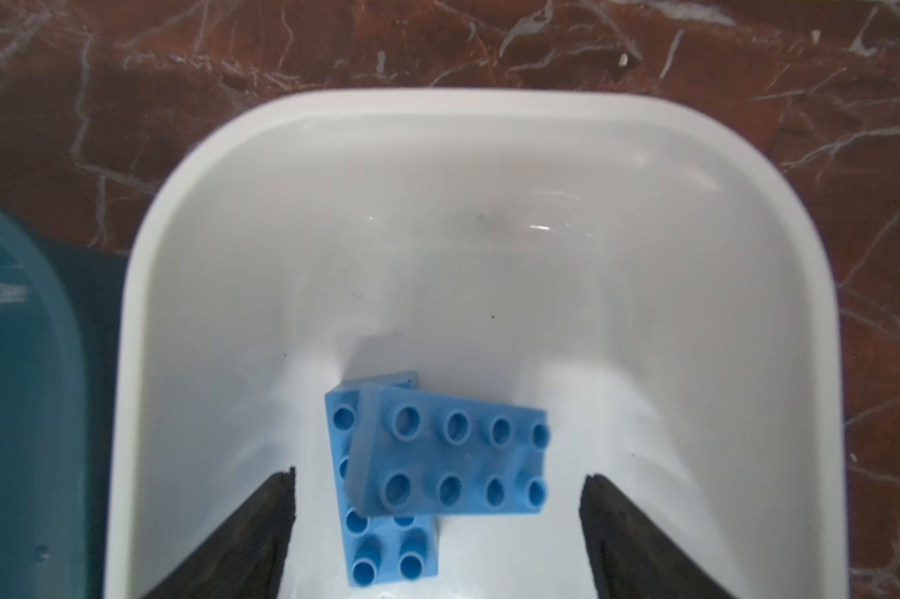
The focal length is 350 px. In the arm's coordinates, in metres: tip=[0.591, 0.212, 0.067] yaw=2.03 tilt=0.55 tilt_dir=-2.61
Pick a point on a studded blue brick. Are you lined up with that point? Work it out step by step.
Studded blue brick: pixel (447, 454)
Where the gripper would land: (428, 487)
Gap right in the picture ≈ 0.005 m
Gap up in the picture ≈ 0.006 m
Picture right, in the arm's axes = (cos(yaw), sin(yaw)) = (cos(2.03), sin(2.03)) = (-0.443, 0.896)
Picture up, in the arm's axes = (-sin(yaw), cos(yaw)) = (-0.896, -0.443)
Move = gap right × picture right + gap up × picture up = 0.005 × (-0.443, 0.896) + 0.006 × (-0.896, -0.443) = (-0.008, 0.002) m
New position = tip + move = (0.591, 0.212) + (-0.008, 0.002) = (0.583, 0.214) m
Length of the move = √((-0.008)² + 0.002²) = 0.008 m
Lined up (within 0.02 m)? 0.008 < 0.02, so yes
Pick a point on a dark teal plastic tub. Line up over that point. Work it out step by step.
Dark teal plastic tub: pixel (30, 428)
Where the gripper would land: (428, 487)
Gap right in the picture ≈ -0.166 m
Gap up in the picture ≈ 0.002 m
Picture right, in the arm's axes = (cos(yaw), sin(yaw)) = (cos(2.03), sin(2.03)) = (-0.443, 0.896)
Picture up, in the arm's axes = (-sin(yaw), cos(yaw)) = (-0.896, -0.443)
Move = gap right × picture right + gap up × picture up = -0.166 × (-0.443, 0.896) + 0.002 × (-0.896, -0.443) = (0.072, -0.150) m
New position = tip + move = (0.591, 0.212) + (0.072, -0.150) = (0.663, 0.062) m
Length of the move = √(0.072² + (-0.150)²) = 0.166 m
Lined up already (within 0.02 m)? 0.166 ≥ 0.02, so no
